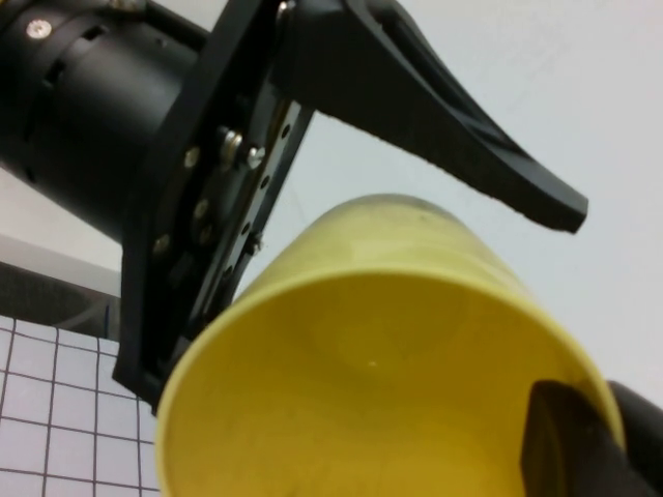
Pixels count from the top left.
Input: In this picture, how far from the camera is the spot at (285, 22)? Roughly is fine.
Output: roughly 0.14 meters
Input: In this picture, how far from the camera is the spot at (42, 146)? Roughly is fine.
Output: roughly 0.15 meters
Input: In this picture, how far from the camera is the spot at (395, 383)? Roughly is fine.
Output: roughly 0.16 meters
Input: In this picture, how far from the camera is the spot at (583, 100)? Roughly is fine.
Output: roughly 0.54 meters
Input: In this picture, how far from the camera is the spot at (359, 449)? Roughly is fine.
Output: roughly 0.16 meters
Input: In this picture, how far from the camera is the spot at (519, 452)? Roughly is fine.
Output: roughly 0.14 meters
